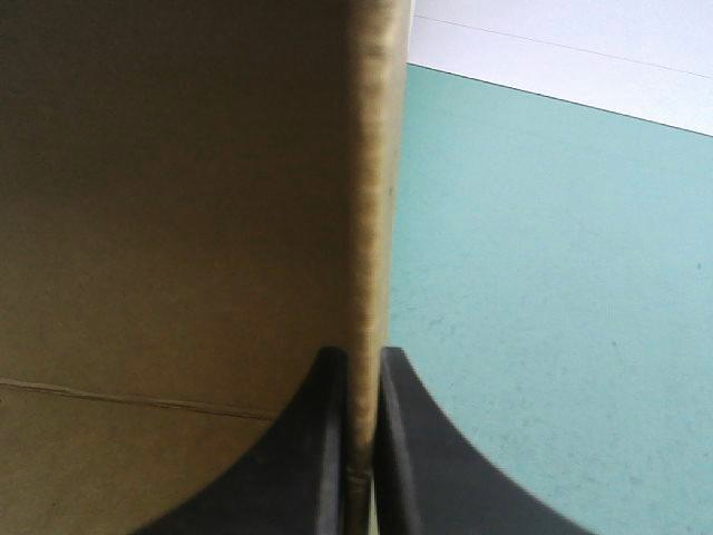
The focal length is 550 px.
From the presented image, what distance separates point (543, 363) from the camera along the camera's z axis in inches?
11.22

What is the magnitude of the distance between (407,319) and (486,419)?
64mm

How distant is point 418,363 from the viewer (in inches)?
10.99

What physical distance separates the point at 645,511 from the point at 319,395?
21.8 cm

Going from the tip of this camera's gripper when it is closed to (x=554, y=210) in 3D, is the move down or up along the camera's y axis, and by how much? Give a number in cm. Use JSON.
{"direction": "up", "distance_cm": 5.3}

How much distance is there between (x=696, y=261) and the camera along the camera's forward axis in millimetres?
339

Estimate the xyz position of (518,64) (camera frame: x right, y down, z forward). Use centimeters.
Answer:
(13.5, -14.6, 45.7)

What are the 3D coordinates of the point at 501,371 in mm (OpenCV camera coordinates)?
(74, 66, 280)

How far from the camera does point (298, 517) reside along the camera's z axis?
0.202 feet

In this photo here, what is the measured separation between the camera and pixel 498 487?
70 mm

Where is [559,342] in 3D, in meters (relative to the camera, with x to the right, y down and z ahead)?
(0.109, 0.054, 0.294)

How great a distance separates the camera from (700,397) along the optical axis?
0.280 meters

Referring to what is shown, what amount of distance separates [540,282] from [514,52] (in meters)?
0.232

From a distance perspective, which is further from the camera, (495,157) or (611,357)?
(495,157)

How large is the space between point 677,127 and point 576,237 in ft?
0.537

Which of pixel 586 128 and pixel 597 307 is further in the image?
pixel 586 128

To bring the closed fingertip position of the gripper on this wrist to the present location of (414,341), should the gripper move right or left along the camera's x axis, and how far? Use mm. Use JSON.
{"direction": "right", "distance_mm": 30}

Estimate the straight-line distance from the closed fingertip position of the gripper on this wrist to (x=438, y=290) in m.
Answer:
0.193

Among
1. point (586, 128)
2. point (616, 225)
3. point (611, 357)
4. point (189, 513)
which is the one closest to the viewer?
point (189, 513)

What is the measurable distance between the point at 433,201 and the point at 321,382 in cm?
26.6

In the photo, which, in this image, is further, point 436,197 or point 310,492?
point 436,197

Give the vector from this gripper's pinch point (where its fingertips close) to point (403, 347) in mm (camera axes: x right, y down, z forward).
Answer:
(24, 22, 162)

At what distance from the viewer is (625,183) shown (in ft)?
1.246

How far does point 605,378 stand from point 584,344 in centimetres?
2.0

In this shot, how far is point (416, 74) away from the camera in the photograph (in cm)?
44.6

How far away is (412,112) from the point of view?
41.3 cm

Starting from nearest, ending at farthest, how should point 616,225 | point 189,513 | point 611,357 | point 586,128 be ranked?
point 189,513 → point 611,357 → point 616,225 → point 586,128
